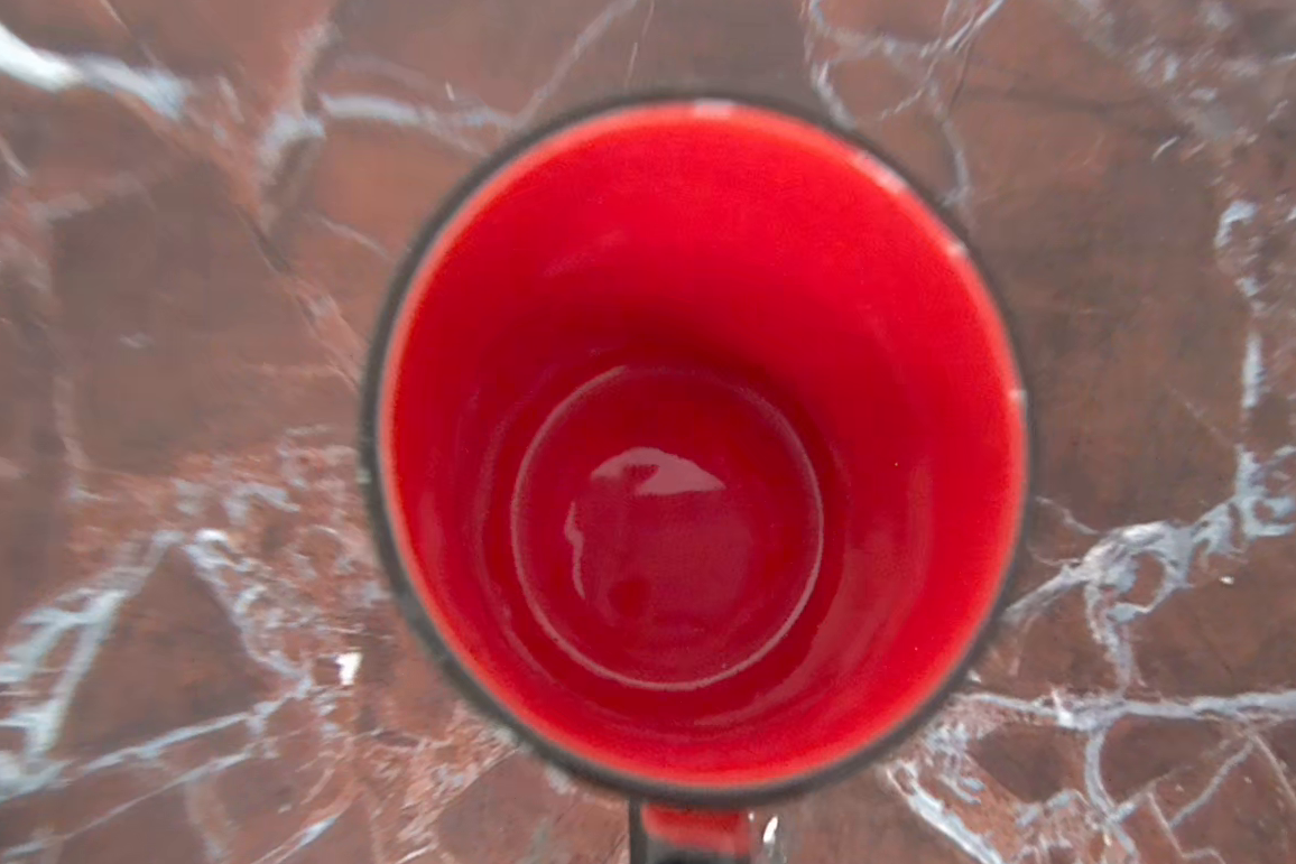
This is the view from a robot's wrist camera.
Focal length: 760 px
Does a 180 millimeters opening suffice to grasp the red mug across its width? yes
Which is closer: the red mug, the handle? the handle
